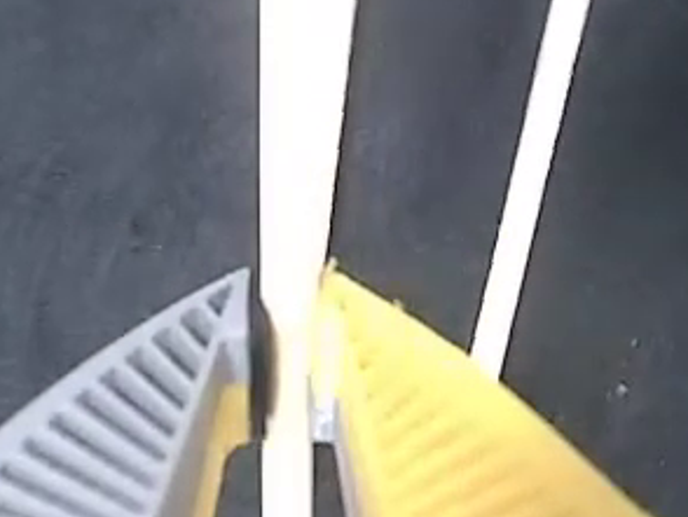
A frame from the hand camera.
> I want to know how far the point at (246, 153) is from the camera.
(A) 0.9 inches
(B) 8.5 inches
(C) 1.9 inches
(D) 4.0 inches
B
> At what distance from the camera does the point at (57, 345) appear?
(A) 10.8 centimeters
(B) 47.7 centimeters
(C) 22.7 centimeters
C
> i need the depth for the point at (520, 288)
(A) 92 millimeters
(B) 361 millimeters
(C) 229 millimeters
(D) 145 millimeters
C
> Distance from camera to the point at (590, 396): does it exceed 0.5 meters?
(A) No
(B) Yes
A
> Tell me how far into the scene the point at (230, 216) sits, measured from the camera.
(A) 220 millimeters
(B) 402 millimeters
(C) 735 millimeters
A
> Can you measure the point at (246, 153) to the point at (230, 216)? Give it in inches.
0.5 inches.
